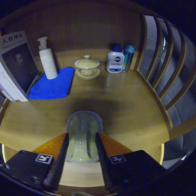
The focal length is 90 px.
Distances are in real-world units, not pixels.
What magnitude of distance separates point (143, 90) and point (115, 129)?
188mm

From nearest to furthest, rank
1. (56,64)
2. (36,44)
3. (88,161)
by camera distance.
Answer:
1. (88,161)
2. (36,44)
3. (56,64)

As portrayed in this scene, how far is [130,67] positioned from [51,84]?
0.332 meters

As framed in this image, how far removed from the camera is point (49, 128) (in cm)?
17.3

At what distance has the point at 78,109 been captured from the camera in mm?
217

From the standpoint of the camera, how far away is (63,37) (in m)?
0.203

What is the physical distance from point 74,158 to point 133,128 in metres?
0.150

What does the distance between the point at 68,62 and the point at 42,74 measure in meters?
0.126

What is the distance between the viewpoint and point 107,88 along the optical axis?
0.276 m

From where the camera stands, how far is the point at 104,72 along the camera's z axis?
33.8 centimetres

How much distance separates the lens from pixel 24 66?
0.633 ft

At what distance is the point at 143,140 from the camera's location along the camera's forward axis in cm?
16.4

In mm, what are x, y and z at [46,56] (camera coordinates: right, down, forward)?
(-160, -157, 216)

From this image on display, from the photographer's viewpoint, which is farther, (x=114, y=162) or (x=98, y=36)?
(x=98, y=36)

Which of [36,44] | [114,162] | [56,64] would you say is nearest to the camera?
[114,162]

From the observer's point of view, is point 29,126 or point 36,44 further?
point 36,44

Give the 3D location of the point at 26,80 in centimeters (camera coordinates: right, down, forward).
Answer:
(-23.4, -7.0, 21.4)

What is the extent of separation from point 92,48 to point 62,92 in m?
0.207

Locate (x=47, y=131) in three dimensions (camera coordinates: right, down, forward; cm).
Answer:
(-11.6, 9.1, 16.7)

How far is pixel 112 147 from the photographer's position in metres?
0.092

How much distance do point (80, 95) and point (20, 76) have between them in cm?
20.4

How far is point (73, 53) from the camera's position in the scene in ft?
0.879

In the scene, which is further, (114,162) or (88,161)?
(88,161)
